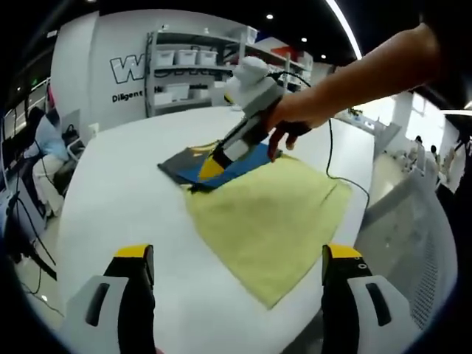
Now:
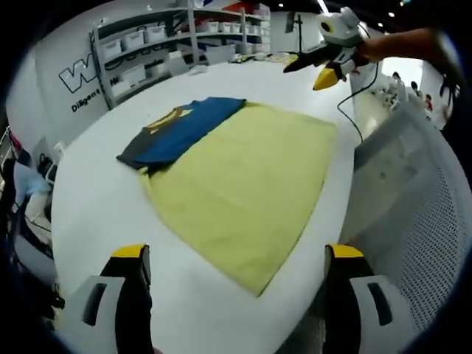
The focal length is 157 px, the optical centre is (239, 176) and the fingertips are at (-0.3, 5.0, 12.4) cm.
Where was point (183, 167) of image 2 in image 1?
[222, 195]
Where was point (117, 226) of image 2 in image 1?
[149, 225]
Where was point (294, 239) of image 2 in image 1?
[305, 270]
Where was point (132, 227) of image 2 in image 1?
[165, 231]
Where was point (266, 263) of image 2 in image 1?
[280, 284]
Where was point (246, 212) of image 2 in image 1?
[270, 243]
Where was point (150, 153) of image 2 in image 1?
[193, 173]
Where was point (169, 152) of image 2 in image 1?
[211, 178]
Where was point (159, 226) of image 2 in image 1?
[195, 238]
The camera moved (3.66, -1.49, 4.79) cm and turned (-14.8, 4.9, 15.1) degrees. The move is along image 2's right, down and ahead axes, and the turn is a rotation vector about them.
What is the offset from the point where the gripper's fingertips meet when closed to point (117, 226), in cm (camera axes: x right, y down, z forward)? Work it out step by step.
Match in image 1: (149, 225)
Lens distortion: too large to triangulate
Depth by eye ≈ 17.7 cm
Right of the camera ≈ -18.6 cm
Down from the camera ≈ 7.6 cm
Offset = (right, down, depth) - fingertips = (-18.6, 7.6, 17.7) - (-0.3, 5.0, 12.4) = (-18.3, 2.6, 5.3) cm
Between the fingers? no
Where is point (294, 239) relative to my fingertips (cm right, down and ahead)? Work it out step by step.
Match in image 1: (305, 270)
Lens distortion: too large to triangulate
Depth by eye ≈ 15.8 cm
Right of the camera ≈ 6.2 cm
Down from the camera ≈ 7.0 cm
Offset = (right, down, depth) - fingertips = (6.2, 7.0, 15.8) - (-0.3, 5.0, 12.4) = (6.5, 2.0, 3.4) cm
Between the fingers? no
